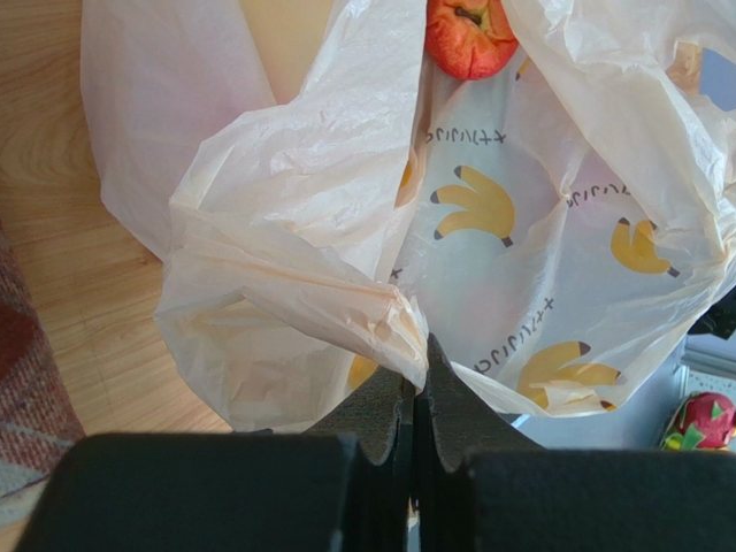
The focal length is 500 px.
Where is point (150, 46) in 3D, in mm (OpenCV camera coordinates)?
(-77, -82, 186)

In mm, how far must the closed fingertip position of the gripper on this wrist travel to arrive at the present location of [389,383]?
47

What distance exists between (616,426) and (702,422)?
0.213 m

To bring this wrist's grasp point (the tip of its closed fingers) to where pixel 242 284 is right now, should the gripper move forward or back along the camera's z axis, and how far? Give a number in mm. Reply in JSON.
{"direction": "back", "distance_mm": 28}

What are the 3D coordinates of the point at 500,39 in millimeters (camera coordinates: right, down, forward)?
(81, -144, 295)

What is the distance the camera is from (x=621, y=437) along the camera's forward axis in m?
0.705

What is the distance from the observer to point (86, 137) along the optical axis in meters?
0.229

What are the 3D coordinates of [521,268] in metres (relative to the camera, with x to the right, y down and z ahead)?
(0.084, -0.004, 0.263)

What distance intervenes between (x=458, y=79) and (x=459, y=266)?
0.122 metres

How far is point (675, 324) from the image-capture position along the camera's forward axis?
0.213m

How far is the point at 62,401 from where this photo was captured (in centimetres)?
21.7

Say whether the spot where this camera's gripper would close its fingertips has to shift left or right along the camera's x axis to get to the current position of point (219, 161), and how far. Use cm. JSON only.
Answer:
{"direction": "left", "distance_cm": 5.2}

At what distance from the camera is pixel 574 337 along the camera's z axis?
235 mm

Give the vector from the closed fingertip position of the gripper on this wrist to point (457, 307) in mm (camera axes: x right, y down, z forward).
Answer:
(35, -2, 123)

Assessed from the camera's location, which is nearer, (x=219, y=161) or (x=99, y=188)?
(x=219, y=161)

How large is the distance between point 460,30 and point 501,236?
126 millimetres

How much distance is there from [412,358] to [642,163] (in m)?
0.168

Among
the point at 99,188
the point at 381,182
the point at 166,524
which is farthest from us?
the point at 99,188

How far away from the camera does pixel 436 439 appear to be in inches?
2.90

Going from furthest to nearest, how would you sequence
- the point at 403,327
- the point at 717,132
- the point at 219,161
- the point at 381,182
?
the point at 717,132 > the point at 381,182 > the point at 219,161 > the point at 403,327

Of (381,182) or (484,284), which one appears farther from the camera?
(484,284)

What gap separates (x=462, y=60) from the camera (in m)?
0.298

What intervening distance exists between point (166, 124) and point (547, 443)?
0.528m

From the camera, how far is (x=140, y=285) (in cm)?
25.4

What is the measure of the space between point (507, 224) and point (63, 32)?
8.93 inches

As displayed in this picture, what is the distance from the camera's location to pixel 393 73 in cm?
16.0

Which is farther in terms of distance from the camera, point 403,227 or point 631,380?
point 403,227
